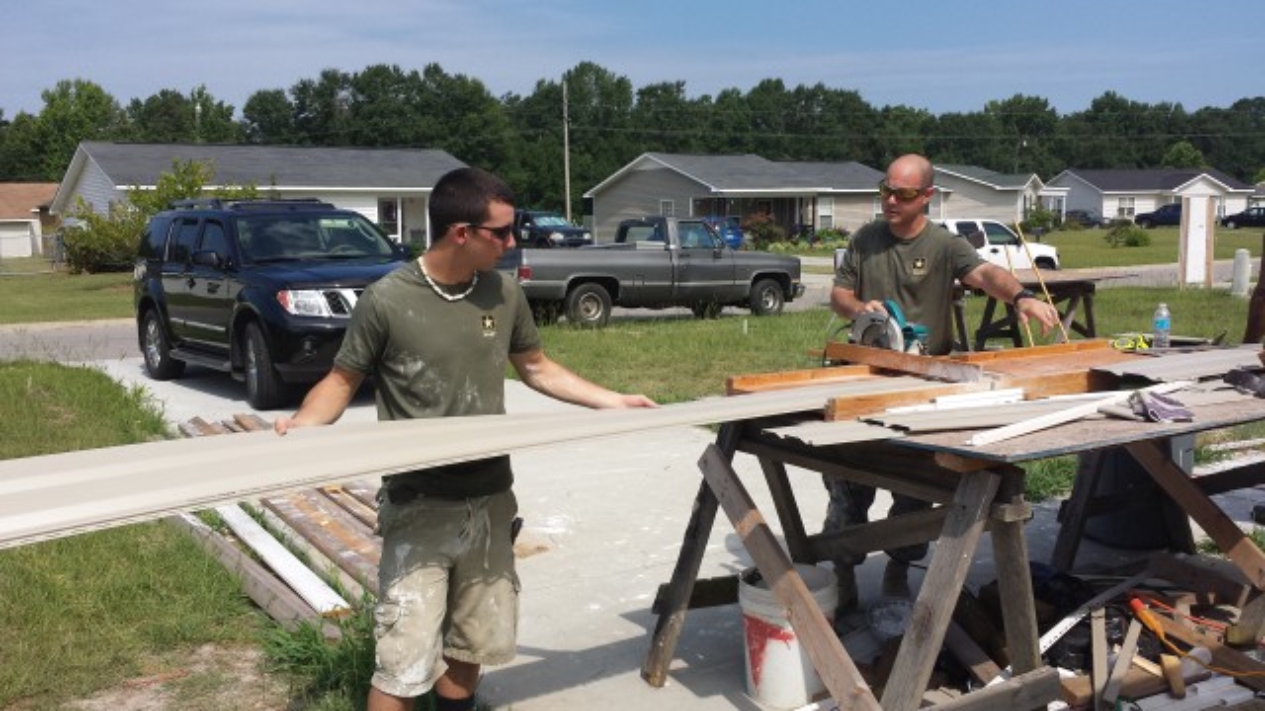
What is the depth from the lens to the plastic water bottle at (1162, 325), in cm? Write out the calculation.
Edges: (1161, 302), (1161, 348)
Real size across the view ~ 23.1 cm
Size in the image = 348 - 302 = 46 px
Focal length ~ 1160 px
Depth = focal length * real size / size in the image = 1160 * 23.1 / 46 = 582.5 cm
